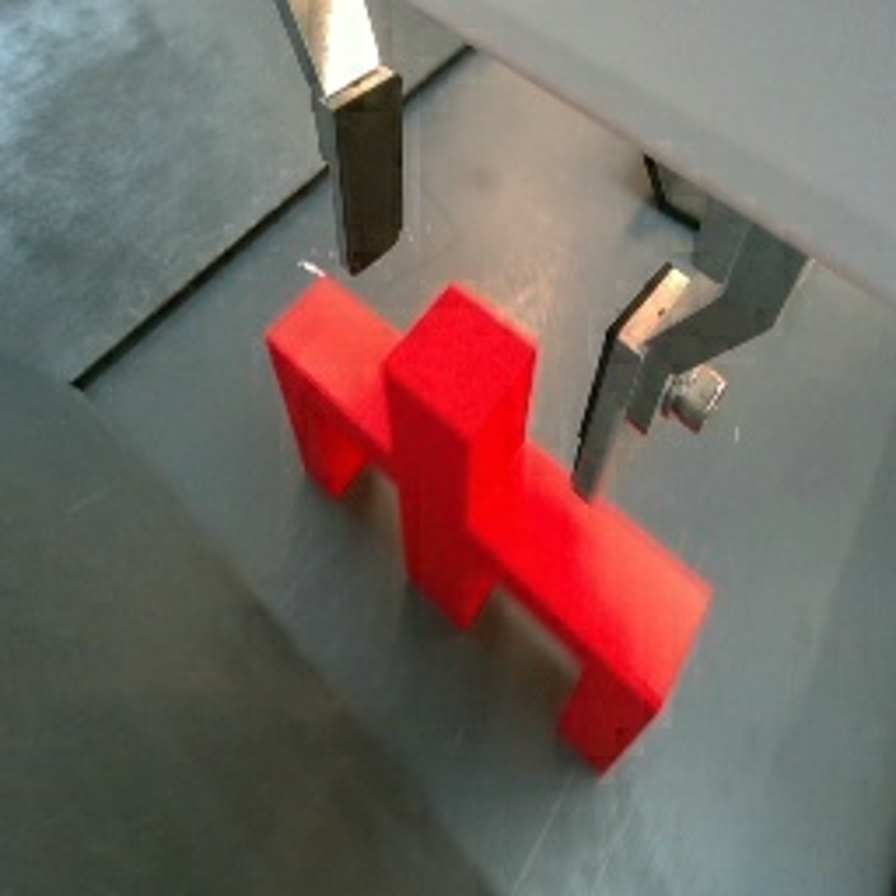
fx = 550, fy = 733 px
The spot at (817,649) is 0.000 metres above the work surface.
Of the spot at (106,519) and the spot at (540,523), the spot at (540,523) is higher.
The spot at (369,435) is 0.066 metres above the work surface.
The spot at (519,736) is 0.000 metres above the work surface.
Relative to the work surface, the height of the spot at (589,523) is 0.067 metres.
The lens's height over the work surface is 0.210 metres.
